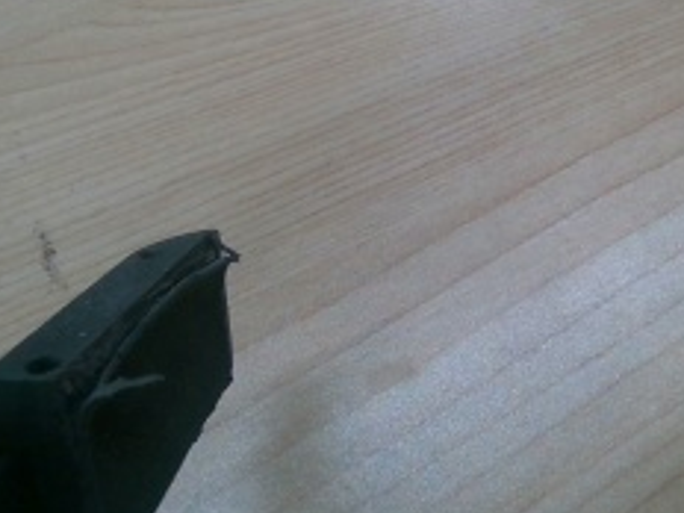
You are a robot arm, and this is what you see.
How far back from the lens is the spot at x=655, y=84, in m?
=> approximately 0.148m
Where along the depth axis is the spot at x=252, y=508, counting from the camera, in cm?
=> approximately 12.0cm
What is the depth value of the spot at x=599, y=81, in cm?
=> approximately 15.0cm
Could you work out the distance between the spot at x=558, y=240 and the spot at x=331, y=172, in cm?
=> approximately 5.3cm
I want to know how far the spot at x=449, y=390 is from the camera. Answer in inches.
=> approximately 4.8in
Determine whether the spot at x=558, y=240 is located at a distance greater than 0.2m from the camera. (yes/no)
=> no
